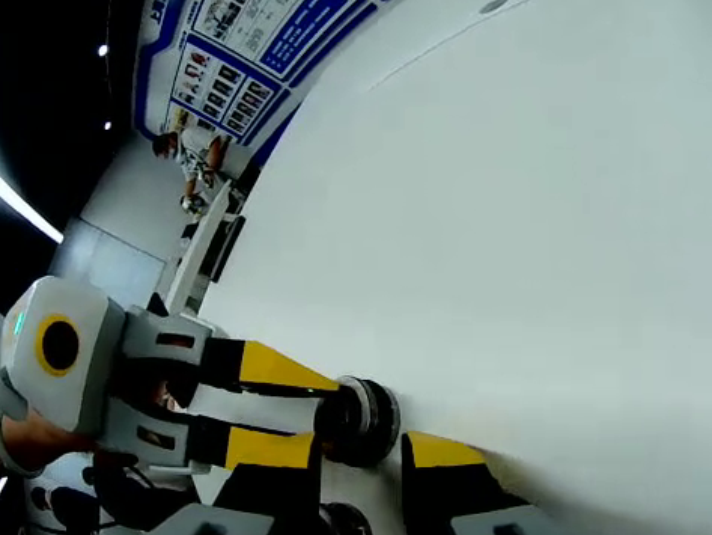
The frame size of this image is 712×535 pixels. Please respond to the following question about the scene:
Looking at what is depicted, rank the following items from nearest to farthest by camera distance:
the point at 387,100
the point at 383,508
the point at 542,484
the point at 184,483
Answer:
the point at 542,484
the point at 383,508
the point at 387,100
the point at 184,483

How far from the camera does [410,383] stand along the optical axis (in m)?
0.136

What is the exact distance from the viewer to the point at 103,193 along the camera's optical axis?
11.034 ft

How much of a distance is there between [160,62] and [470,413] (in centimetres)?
368.9

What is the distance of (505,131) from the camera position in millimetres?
159

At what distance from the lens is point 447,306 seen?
0.140 metres

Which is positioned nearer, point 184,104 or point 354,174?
point 354,174

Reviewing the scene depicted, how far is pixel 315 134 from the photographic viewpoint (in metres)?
0.516

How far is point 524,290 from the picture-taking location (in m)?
0.113

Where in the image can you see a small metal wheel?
(365, 418)

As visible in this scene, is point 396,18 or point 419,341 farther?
point 396,18

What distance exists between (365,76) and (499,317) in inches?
19.60

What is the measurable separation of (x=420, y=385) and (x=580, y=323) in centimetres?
7.3

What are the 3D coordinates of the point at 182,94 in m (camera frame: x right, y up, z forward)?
(-1.878, 1.912, 2.728)

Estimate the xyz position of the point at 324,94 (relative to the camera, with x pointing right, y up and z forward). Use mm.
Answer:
(-77, 418, 686)

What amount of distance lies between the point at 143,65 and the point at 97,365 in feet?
12.449

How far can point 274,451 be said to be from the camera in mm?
82

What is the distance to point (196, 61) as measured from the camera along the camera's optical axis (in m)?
2.270
